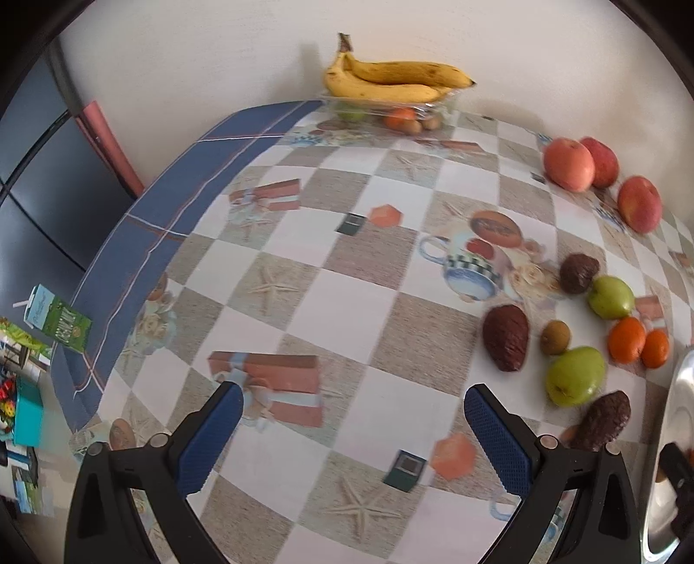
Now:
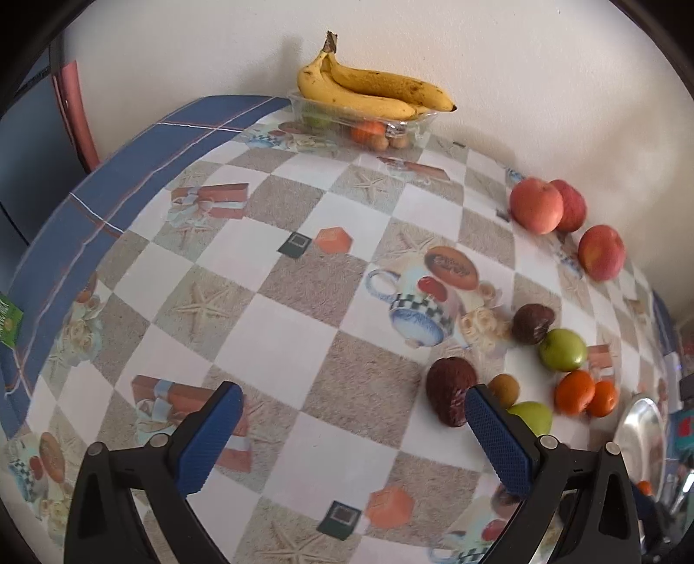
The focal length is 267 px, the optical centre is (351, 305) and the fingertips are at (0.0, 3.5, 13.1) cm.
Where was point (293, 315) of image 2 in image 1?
[355, 283]
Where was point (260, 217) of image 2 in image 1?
[315, 205]
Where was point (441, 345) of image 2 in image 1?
[493, 298]
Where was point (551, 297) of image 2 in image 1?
[594, 249]
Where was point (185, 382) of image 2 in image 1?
[260, 351]
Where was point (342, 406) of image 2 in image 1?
[406, 358]
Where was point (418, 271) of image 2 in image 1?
[465, 235]
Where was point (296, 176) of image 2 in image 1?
[341, 167]
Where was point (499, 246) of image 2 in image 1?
[539, 206]
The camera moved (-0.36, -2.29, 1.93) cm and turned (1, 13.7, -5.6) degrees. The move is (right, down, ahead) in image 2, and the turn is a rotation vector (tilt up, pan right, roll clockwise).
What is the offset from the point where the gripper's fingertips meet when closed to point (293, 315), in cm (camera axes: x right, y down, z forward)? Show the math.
Same point in image 1: (355, 283)
Lens distortion: small
Without the rotation = (355, 283) rotated by (-1, -13.7, 5.6) degrees = (292, 285)
Shift in y = 285 - 315 = -30 px
Pixels from centre = 285 - 305 = -20 px
Depth = (focal length * move down - pixels from centre * move ahead) / shift = (267 * (-2.29) - (-20) * 1.93) / (-30) = (-611.43 - (-38.6)) / (-30) = -572.83 / (-30) = 19.1 cm
Right of the camera = (x - centre x) * depth / focal length = (293 - 351) * 19.1 / 267 = -4.1 cm
Down from the camera = (y - centre y) * depth / focal length = (315 - 305) * 19.1 / 267 = 0.7 cm
From the fingertips = (right, down, depth) - fingertips = (-4.1, 0.7, 19.1) - (0.0, 3.5, 13.1) = (-4.1, -2.8, 6.0) cm
Between the fingers? no
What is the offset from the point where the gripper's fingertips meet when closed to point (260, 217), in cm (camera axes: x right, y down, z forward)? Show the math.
Same point in image 1: (315, 205)
Lens distortion: small
Without the rotation = (315, 205) rotated by (-1, -13.7, 5.6) degrees = (258, 198)
Shift in y = 198 - 217 = -19 px
Pixels from centre = 198 - 305 = -107 px
Depth = (focal length * move down - pixels from centre * move ahead) / shift = (267 * (-2.29) - (-107) * 1.93) / (-19) = (-611.43 - (-206.51)) / (-19) = -404.92 / (-19) = 21.3 cm
Right of the camera ≈ -7.8 cm
Down from the camera ≈ -7.6 cm
From the fingertips = (right, down, depth) - fingertips = (-7.8, -7.6, 21.3) - (0.0, 3.5, 13.1) = (-7.8, -11.1, 8.2) cm
Between the fingers? no
